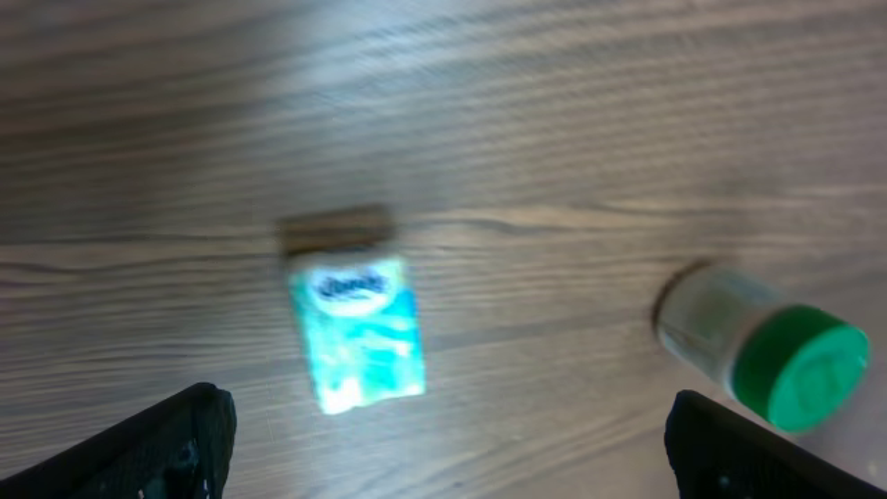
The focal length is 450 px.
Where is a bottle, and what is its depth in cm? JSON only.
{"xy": [774, 348], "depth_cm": 23.2}
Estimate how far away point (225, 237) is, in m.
0.195
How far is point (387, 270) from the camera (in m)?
0.194
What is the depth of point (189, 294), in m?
0.200
